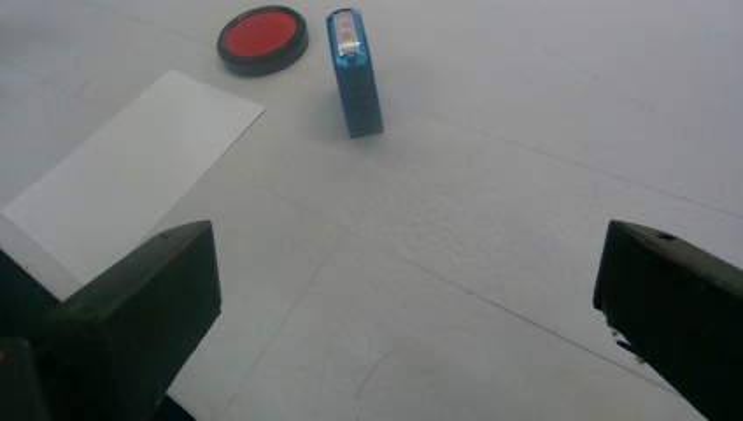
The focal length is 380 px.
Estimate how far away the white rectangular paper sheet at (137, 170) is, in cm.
22.9
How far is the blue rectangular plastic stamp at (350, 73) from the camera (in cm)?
19.5
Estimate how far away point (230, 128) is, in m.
0.253
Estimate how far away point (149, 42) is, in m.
0.321
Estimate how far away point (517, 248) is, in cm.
18.3
